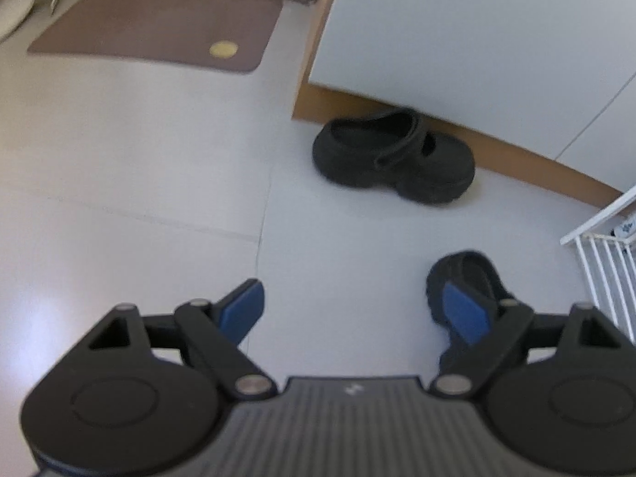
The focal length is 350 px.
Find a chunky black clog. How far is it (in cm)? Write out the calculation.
Pixel: (391, 147)
Edges: (388, 185), (405, 108)
Size in pixels = √((405 - 388)² + (185 - 108)²) = 79 px
Physical size ≈ 11.9 cm
Depth = focal length × physical size / size in pixels = 350 × 11.9 / 79 = 52.7 cm
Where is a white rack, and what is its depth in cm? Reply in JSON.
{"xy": [608, 261], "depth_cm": 65.7}
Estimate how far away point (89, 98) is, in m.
0.444
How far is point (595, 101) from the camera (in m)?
0.486
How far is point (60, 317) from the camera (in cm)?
27.7
